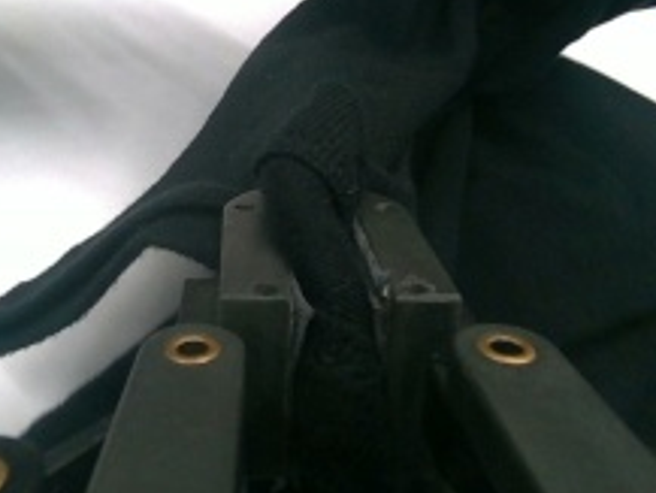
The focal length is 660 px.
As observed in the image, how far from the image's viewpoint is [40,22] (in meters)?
0.27

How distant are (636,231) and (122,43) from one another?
8.63 inches

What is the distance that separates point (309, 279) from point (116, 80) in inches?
7.94

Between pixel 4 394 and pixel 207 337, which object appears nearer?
pixel 207 337

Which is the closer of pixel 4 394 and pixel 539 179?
pixel 4 394

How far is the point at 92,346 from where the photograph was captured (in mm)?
180

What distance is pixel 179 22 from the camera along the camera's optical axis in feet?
0.98

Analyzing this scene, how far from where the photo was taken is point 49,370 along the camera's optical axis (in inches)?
6.76

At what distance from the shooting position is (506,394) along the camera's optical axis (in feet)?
0.22

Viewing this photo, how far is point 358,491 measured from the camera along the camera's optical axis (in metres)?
0.08

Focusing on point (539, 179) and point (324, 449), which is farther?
point (539, 179)

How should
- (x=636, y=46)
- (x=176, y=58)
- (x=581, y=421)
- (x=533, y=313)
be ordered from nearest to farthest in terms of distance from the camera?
(x=581, y=421) < (x=533, y=313) < (x=176, y=58) < (x=636, y=46)

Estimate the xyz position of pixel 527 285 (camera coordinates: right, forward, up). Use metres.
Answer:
(0.064, 0.225, -0.012)

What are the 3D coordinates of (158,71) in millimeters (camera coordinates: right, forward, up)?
(-72, 268, 74)

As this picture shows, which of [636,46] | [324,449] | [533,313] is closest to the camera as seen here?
[324,449]

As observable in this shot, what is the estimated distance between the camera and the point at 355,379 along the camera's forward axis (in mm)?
84

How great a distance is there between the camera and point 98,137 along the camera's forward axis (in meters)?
0.23

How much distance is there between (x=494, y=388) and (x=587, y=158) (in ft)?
0.75

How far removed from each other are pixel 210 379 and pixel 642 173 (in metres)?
0.26

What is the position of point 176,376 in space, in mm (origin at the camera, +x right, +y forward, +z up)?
(-15, 65, -13)

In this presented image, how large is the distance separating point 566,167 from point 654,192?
1.43 inches

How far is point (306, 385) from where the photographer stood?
8.5 centimetres
